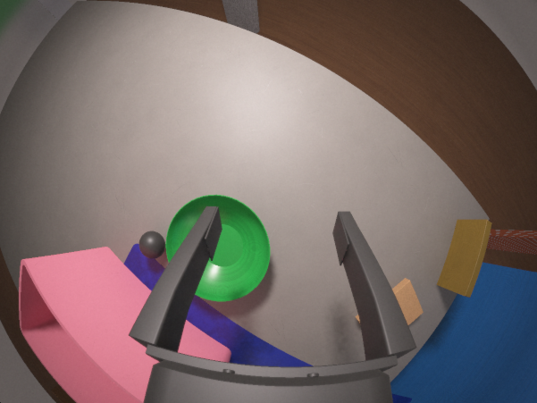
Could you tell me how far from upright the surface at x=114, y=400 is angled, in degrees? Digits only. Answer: 0
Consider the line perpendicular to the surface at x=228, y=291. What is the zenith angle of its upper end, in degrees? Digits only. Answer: 51
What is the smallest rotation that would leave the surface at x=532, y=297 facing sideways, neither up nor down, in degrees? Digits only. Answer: 0
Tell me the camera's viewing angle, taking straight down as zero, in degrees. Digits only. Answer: 4
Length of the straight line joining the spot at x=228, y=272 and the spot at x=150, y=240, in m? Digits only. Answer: 0.114
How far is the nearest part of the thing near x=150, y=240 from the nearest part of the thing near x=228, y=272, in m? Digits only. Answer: 0.019
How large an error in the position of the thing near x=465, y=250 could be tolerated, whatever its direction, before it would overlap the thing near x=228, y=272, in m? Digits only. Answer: 0.299
